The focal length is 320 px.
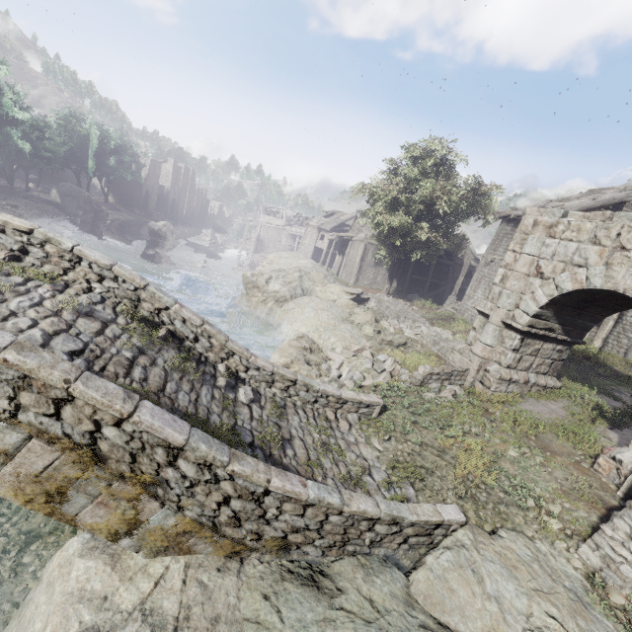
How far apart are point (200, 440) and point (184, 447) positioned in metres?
0.22

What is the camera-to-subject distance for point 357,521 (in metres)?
5.43

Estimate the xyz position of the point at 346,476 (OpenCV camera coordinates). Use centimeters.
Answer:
(64, 342, 673)

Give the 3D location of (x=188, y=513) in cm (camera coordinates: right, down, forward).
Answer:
(-184, 284, 456)

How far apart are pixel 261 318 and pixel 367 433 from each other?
1290cm

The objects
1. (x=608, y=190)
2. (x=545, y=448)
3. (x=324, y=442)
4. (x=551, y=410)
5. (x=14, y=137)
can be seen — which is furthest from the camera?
(x=14, y=137)

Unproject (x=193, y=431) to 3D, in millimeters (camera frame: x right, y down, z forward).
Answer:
(-1681, 1573, 4320)

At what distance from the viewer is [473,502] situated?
6.99 metres

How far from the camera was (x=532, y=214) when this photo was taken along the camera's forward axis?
10.8 m

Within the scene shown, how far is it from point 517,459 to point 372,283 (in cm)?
2851

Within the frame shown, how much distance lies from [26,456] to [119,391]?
3.99 feet

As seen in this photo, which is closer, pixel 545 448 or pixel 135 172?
pixel 545 448

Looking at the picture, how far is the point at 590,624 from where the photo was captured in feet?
15.8

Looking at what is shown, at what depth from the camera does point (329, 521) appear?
5.27m

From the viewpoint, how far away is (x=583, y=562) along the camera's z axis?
19.1 feet

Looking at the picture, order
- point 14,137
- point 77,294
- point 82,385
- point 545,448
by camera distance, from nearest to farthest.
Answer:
point 82,385, point 77,294, point 545,448, point 14,137

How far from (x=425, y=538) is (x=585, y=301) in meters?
8.47

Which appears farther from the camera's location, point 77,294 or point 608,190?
point 608,190

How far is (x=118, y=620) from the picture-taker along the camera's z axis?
3.85m

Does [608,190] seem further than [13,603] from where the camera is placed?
Yes

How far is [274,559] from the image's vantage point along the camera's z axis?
519 cm

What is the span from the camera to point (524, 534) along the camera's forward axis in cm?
636

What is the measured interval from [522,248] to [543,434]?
19.3 ft
